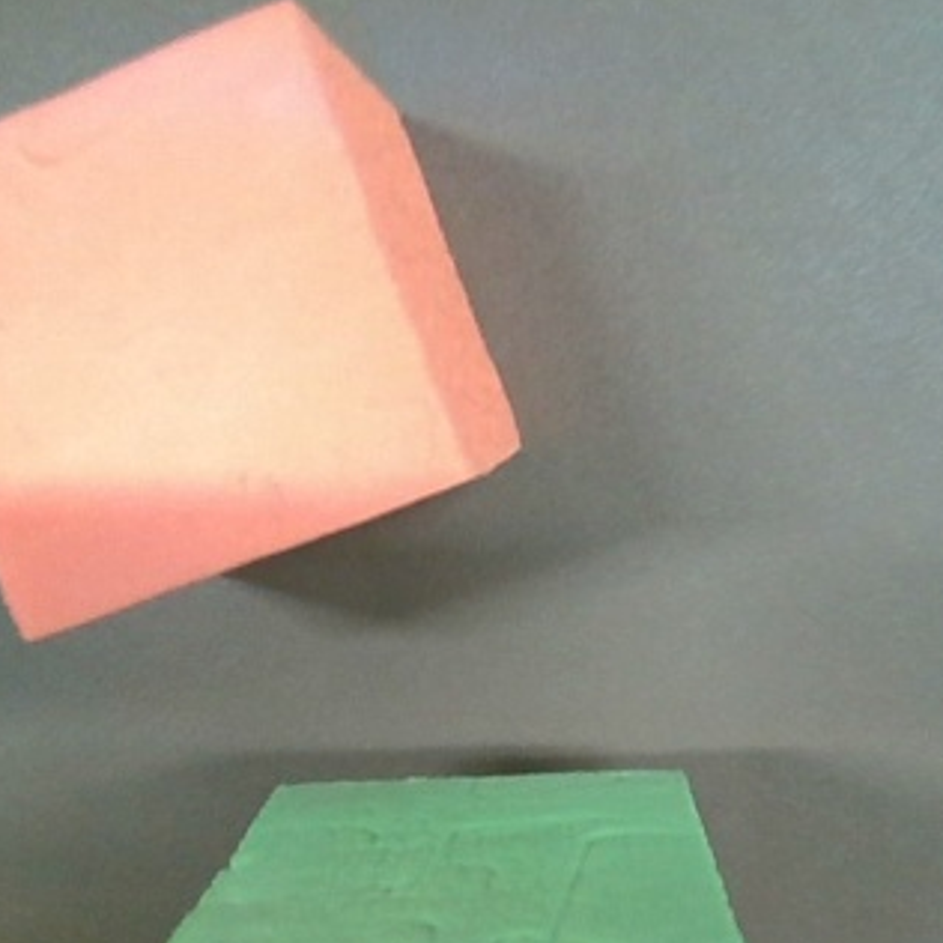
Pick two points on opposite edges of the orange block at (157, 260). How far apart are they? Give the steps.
Actual span ≈ 5.7 cm
Opposite edges: (81, 85), (282, 548)
Span in pixels = sqrt((282 - 81)^2 + (548 - 85)^2) = 505 px
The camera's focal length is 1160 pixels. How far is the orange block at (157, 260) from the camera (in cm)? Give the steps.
Distance from the camera = focal length * actual span / span in pixels = 1160 * 5.7 / 505 = 13.1 cm
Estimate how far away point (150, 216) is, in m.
0.133
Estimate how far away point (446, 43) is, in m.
0.184
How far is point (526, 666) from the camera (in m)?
0.203
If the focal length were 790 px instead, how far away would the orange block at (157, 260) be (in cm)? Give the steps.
Distance from the camera = focal length * actual span / span in pixels = 790 * 5.7 / 505 = 8.9 cm
